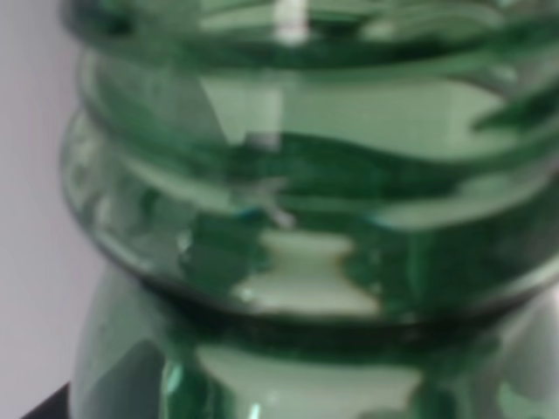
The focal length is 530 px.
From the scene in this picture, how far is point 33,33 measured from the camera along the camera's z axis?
0.266m
